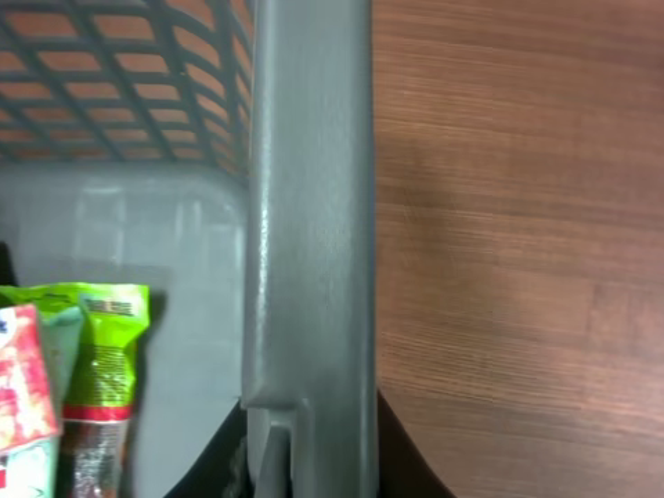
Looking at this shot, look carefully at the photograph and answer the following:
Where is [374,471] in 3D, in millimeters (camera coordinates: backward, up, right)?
(-61, -30, 6)

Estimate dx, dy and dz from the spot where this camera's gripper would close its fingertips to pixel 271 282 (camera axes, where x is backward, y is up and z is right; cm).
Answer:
(3.3, 2.9, -0.4)

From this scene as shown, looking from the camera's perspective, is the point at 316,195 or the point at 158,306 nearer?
the point at 316,195

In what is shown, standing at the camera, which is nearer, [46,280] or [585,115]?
[46,280]

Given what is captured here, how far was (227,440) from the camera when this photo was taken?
68 millimetres

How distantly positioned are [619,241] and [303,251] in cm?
36.7

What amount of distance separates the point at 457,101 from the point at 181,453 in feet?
1.07

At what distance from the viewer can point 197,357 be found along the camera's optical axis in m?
0.29

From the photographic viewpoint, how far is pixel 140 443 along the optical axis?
0.28 meters

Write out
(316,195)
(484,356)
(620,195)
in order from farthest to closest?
(620,195)
(484,356)
(316,195)

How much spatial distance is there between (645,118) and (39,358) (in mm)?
465

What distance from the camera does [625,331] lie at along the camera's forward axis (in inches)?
13.43

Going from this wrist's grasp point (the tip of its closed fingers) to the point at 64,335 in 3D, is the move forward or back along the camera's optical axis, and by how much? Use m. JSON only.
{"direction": "forward", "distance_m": 0.163}

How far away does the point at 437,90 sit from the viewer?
36.4 cm

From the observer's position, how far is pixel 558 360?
1.099 ft

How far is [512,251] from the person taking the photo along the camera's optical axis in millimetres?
347

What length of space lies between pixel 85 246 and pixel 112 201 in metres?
0.04

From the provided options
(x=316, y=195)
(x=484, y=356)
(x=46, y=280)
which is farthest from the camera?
(x=484, y=356)

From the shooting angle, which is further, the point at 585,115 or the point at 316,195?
the point at 585,115

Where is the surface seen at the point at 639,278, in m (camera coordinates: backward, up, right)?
(-0.348, -0.023, 0.235)

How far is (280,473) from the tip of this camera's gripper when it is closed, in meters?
0.04

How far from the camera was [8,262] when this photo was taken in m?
0.29

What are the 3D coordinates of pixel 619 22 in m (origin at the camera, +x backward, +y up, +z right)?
(-0.382, 0.190, 0.241)

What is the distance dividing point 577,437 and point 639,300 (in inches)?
4.47

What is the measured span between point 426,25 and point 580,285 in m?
0.24

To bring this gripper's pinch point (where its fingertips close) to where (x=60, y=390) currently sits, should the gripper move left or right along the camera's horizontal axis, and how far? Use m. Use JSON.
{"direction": "left", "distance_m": 0.150}

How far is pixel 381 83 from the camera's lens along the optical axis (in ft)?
1.19
